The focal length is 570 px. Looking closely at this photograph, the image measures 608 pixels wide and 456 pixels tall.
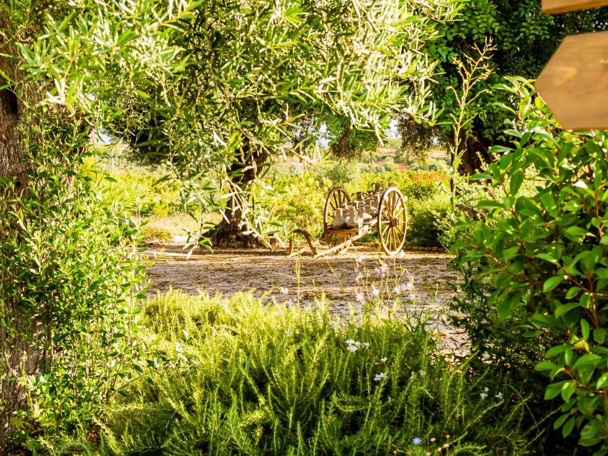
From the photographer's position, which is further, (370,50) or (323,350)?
(323,350)

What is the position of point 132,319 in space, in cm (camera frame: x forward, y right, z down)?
(329, -99, 52)

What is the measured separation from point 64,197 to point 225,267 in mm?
7552

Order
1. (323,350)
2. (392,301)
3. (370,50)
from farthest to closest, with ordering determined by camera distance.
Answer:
(392,301)
(323,350)
(370,50)

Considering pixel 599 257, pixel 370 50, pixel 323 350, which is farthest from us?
pixel 323 350

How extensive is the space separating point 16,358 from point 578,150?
3.13 metres

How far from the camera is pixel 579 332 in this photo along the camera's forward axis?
2.10 meters

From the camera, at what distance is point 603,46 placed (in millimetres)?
1124

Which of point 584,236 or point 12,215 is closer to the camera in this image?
point 584,236

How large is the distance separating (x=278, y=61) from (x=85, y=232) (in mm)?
1520

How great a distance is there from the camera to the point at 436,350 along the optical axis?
3.16 metres

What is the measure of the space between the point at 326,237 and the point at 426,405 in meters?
8.69

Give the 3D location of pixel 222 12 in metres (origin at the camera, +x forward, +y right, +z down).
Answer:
(2.11, -0.30, -0.80)

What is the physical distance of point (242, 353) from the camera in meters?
3.04

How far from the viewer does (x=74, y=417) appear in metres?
3.05

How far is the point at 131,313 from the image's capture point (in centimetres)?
309

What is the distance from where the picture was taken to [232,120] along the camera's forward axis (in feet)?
7.32

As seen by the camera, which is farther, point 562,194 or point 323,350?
point 323,350

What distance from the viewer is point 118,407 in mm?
3067

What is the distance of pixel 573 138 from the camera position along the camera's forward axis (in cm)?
204

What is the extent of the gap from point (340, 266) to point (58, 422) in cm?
716

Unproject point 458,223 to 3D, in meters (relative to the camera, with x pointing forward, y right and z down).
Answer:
(2.29, 0.63, -0.02)

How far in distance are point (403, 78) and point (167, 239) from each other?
1437cm
